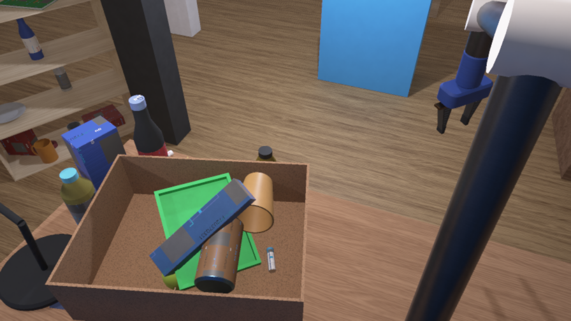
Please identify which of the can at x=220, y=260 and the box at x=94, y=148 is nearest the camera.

the can

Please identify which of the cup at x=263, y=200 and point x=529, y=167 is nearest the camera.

the cup at x=263, y=200

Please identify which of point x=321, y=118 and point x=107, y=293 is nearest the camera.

point x=107, y=293

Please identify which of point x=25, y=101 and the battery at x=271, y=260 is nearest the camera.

the battery at x=271, y=260

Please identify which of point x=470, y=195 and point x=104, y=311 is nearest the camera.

point x=470, y=195

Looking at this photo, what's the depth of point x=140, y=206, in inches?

approximately 35 inches

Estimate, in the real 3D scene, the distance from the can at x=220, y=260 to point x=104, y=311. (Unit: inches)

approximately 9 inches

